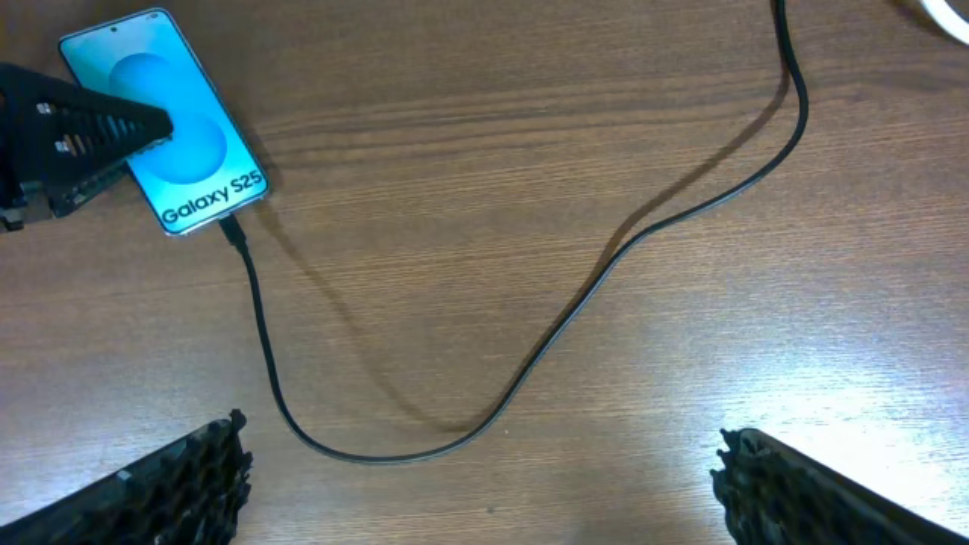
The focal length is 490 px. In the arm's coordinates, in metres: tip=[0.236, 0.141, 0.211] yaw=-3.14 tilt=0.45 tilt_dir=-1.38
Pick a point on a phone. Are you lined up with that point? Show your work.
Phone: at (129, 58)
Where the gripper would land: (513, 330)
Gap right in the picture ≈ -0.246 m
Gap up in the picture ≈ 0.173 m
Picture right, in the arm's axes = (cos(yaw), sin(yaw)) = (cos(-3.14), sin(-3.14)) = (-1.000, -0.002)
Picture up, in the arm's axes = (-sin(yaw), cos(yaw)) = (0.002, -1.000)
Move = gap right * picture right + gap up * picture up = -0.246 * (-1.000, -0.002) + 0.173 * (0.002, -1.000) = (0.246, -0.173) m
Target = tip + move = (0.236, 0.141) + (0.246, -0.173) = (0.482, -0.032) m
Length of the move = sqrt(0.246^2 + (-0.173)^2) = 0.301 m
Lined up (within 0.02 m)? 0.301 >= 0.02, so no
